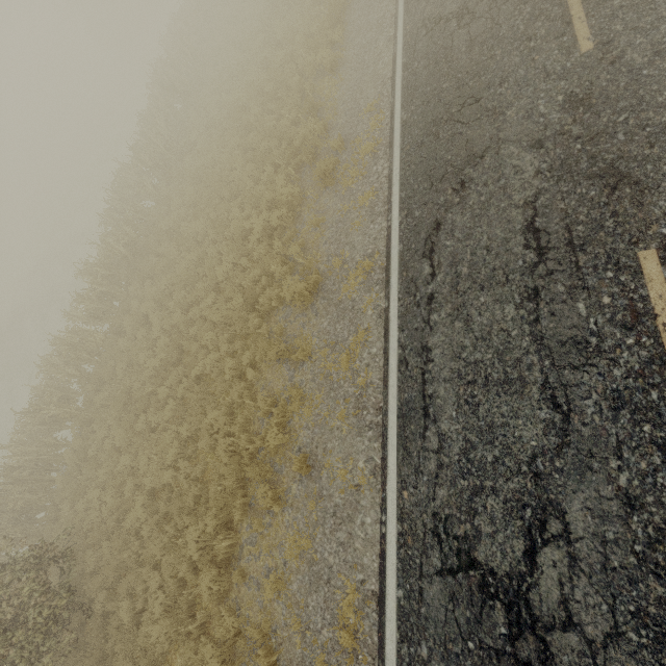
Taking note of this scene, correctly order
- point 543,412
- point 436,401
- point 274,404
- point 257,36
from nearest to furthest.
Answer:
point 543,412 < point 436,401 < point 274,404 < point 257,36

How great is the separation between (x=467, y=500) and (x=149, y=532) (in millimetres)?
8315

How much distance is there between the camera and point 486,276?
5.50 meters

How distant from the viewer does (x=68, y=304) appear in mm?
21562

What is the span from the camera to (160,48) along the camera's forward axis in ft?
109

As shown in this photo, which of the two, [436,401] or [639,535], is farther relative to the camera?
[436,401]

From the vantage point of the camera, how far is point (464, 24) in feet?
25.8

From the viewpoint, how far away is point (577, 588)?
3.69m

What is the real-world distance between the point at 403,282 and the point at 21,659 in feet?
36.0

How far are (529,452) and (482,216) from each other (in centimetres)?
394

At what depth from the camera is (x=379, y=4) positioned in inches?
429

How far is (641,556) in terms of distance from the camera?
137 inches

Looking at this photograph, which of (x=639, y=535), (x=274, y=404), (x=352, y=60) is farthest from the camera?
(x=352, y=60)

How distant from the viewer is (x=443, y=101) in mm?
7434

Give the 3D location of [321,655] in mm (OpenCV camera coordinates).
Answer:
(-187, 5040, 5211)

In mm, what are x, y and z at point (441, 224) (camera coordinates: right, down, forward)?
(2084, -2084, 6383)

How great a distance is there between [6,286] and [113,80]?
3068 cm

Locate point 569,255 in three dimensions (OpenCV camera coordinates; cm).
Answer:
(345, -113, 486)

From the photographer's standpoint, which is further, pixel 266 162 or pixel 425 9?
pixel 266 162

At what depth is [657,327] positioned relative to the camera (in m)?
4.02

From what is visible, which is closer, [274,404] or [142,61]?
[274,404]
